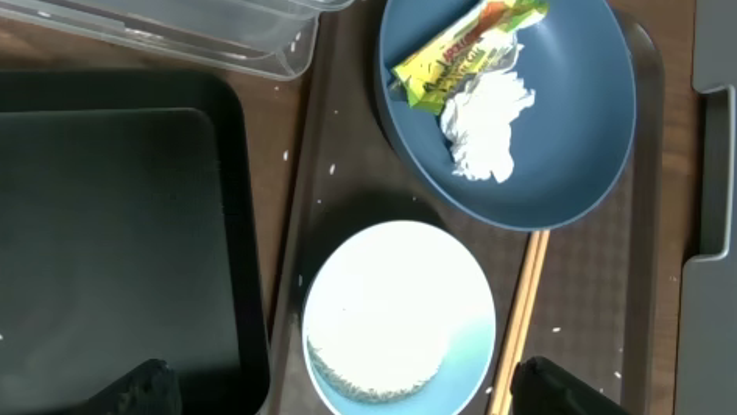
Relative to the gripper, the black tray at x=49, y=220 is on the left.
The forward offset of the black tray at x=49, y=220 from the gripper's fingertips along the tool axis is 17 centimeters.
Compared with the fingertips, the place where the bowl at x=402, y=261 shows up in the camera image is higher.
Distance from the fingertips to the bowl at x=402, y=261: 22 centimeters.
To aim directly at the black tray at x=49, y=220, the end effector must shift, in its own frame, down.
